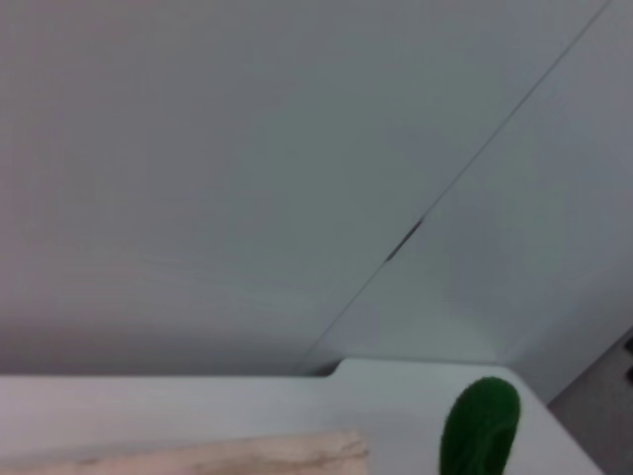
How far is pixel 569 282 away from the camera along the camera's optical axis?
2.457 ft

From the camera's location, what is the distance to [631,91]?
0.564 m

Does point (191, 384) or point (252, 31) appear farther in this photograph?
point (191, 384)

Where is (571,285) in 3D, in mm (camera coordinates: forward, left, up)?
(758, -326, -57)

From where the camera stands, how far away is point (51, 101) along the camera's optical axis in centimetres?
35.2

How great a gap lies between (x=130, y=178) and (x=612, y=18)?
15.91 inches

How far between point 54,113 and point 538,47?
0.362m

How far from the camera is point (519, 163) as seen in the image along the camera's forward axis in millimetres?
563

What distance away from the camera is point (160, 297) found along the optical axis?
48.0 cm

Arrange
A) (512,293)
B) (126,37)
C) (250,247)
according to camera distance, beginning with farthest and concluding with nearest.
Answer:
(512,293) > (250,247) > (126,37)

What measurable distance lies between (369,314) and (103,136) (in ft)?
1.104

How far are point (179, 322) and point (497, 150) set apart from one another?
0.315 metres

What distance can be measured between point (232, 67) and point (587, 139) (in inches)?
14.67

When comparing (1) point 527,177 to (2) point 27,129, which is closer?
(2) point 27,129

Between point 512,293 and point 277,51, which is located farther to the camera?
point 512,293

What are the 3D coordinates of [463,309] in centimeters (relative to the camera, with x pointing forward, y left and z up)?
(69.2, -17.6, -7.9)

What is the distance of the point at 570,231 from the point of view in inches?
26.43

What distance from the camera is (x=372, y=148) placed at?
1.546 feet

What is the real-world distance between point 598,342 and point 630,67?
49.1 centimetres

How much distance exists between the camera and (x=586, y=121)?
1.853ft

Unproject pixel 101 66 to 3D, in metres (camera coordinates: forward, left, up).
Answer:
(0.351, 0.120, 0.100)

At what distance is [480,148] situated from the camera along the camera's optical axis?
1.719ft

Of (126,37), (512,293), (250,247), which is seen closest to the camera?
(126,37)
